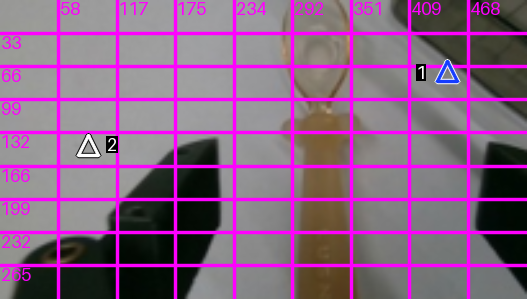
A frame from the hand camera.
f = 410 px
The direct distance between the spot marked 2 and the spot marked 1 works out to 14cm.
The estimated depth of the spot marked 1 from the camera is 15cm.
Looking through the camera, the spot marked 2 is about 16cm away.
